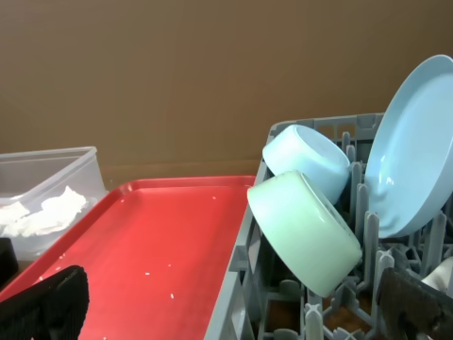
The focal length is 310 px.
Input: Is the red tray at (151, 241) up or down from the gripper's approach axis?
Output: down
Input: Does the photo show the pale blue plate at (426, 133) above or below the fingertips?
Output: above
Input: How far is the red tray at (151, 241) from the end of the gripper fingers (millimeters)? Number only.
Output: 369
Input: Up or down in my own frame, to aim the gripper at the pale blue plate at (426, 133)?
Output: down
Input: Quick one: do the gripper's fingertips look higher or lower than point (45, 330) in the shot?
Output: higher
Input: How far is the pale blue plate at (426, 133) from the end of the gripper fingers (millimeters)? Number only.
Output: 317
